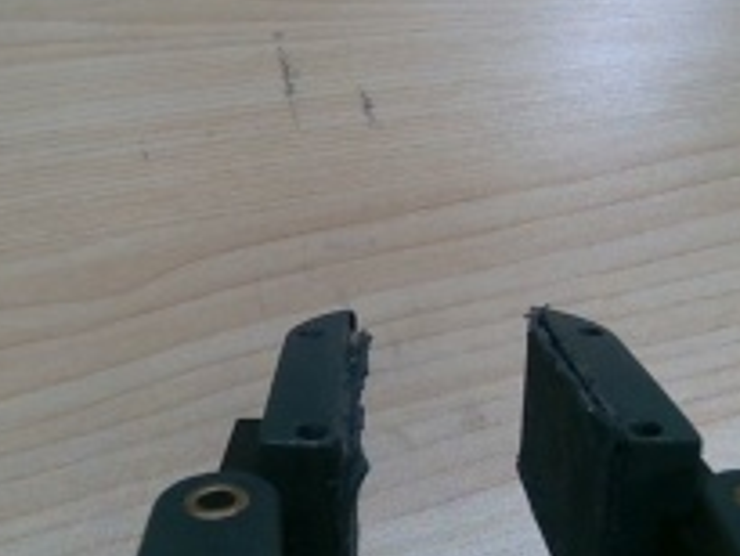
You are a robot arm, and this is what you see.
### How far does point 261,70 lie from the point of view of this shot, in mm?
236 millimeters

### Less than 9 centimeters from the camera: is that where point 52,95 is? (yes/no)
no

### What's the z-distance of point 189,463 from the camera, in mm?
161 millimeters

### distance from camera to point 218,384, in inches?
7 inches

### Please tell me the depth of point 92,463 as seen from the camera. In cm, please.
16 centimeters

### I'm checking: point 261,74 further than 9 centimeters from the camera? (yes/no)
yes

